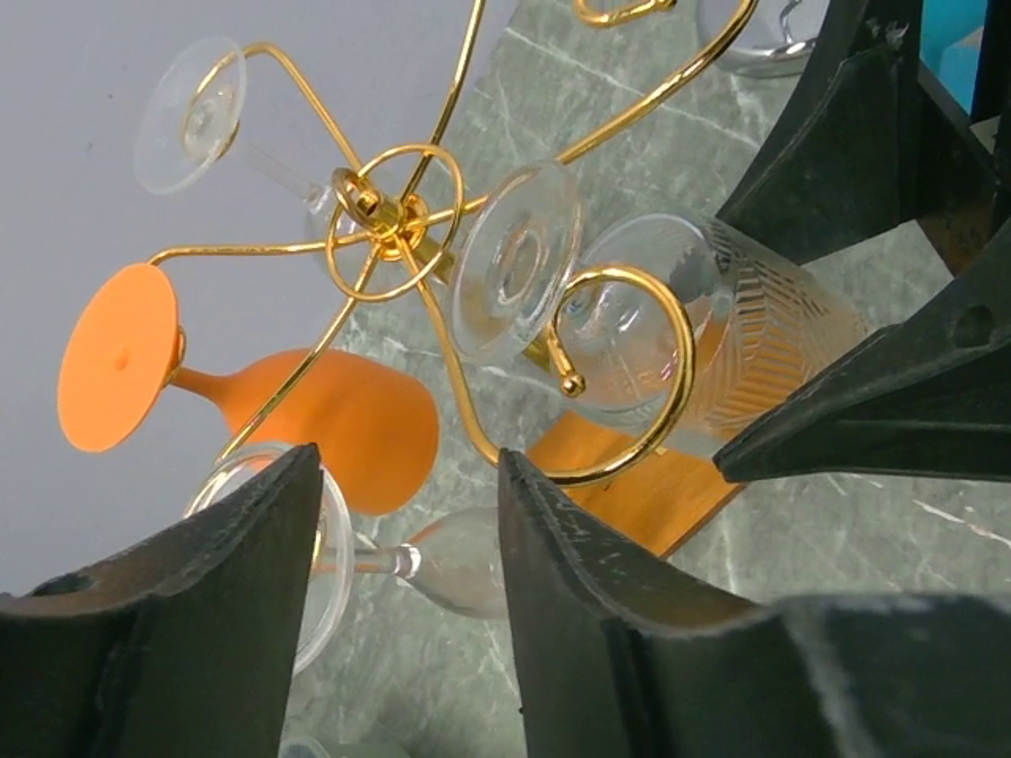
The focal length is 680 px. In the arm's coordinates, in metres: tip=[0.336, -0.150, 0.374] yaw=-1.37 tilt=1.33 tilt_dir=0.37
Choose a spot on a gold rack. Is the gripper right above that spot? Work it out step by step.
Gold rack: pixel (392, 220)
Going straight down, the gripper lands at: (741, 595)
Offset right in the picture: about -0.030 m
Offset up in the picture: about 0.093 m
Picture right, in the arm's axes = (cos(yaw), sin(yaw)) = (cos(-1.37), sin(-1.37)) = (0.199, -0.980)
Picture up, in the arm's axes = (-sin(yaw), cos(yaw)) = (0.980, 0.199)
Move = offset right * picture right + offset up * picture up = -0.030 * (0.199, -0.980) + 0.093 * (0.980, 0.199) = (0.085, 0.048) m
Target = tip + move = (0.336, -0.150) + (0.085, 0.048) = (0.421, -0.102) m
Length of the move = sqrt(0.085^2 + 0.048^2) = 0.098 m
Lined up (within 0.02 m)? 0.098 >= 0.02, so no
